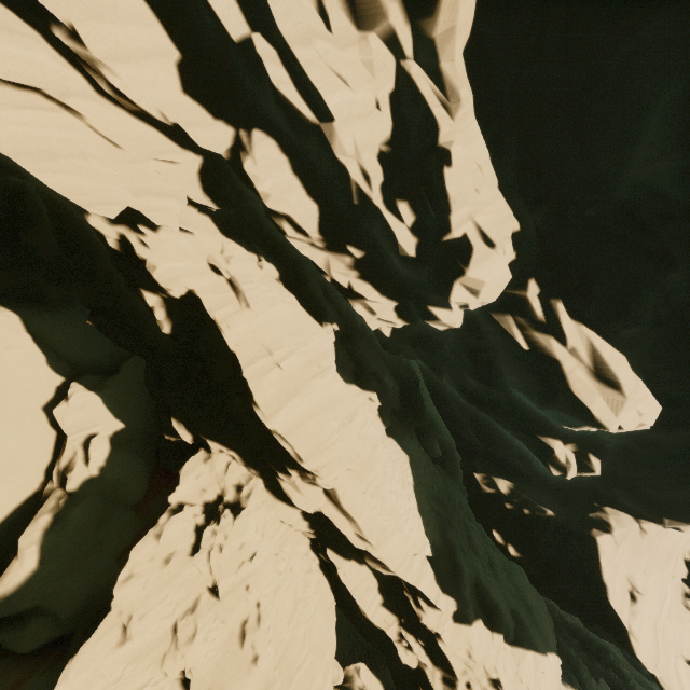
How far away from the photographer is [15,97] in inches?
286

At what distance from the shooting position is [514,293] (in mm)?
13461

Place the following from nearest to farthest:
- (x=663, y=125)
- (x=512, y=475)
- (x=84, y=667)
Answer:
1. (x=84, y=667)
2. (x=663, y=125)
3. (x=512, y=475)

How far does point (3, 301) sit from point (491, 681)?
28.1 meters

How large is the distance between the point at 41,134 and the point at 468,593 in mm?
22773

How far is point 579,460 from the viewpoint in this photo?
16031 mm

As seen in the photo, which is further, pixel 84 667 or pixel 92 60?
pixel 84 667

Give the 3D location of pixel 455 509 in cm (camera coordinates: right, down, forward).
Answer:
(698, 1039, 2180)

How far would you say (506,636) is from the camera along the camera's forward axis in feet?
56.4

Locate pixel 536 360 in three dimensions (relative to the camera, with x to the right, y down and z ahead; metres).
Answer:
(7.40, 0.60, 13.34)

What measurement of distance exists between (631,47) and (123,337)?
67.5ft

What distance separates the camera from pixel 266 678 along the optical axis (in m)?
10.3

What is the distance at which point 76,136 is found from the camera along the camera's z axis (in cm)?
789

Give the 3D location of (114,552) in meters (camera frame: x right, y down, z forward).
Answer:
(-8.07, 7.28, 12.10)

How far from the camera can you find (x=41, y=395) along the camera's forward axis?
14.8m

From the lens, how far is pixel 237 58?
28.1 ft

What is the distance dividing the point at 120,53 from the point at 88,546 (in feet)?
47.4

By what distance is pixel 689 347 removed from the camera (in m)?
13.2

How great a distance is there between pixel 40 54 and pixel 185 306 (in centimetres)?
670

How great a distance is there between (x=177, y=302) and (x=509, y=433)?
1764 cm

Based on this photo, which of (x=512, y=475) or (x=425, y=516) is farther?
(x=512, y=475)

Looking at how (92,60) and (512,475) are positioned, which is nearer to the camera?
(92,60)

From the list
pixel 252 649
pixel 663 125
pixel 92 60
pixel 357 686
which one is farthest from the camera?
pixel 357 686
